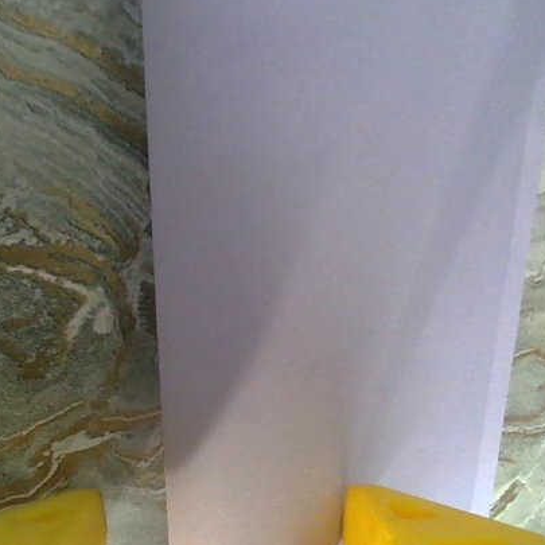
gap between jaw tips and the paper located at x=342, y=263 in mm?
50 mm
